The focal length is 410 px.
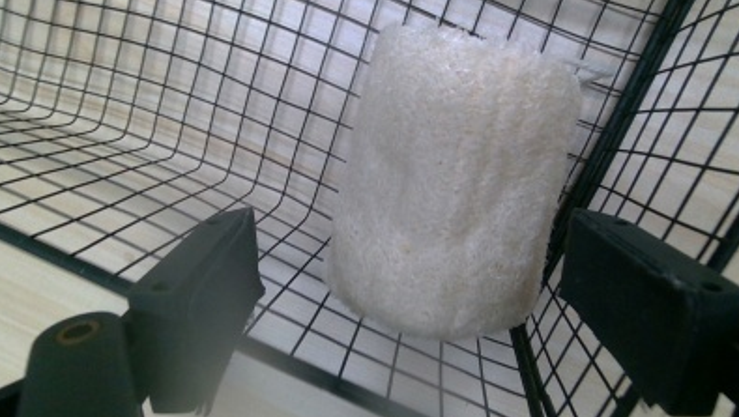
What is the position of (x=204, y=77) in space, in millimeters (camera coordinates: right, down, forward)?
(-70, -56, 173)

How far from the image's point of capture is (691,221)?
0.14m

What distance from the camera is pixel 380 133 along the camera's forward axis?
0.341 ft

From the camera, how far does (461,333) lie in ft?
0.34

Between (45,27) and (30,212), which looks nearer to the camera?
(45,27)

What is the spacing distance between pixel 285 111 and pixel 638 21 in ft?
0.43

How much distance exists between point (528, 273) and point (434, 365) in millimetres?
95

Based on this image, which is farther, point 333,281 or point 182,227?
point 182,227

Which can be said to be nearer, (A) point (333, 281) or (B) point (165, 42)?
(A) point (333, 281)

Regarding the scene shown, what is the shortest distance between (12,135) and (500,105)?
0.766 feet

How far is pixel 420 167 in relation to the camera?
0.325 feet

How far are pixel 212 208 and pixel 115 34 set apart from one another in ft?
0.29

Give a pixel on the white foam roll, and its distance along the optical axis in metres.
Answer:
(455, 182), 0.097 metres

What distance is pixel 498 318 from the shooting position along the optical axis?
10.5 centimetres

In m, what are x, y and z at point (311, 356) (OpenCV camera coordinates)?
(-0.027, 0.068, 0.188)

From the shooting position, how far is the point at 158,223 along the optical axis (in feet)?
0.63

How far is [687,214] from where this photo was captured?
144 mm

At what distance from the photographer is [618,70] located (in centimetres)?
13.6
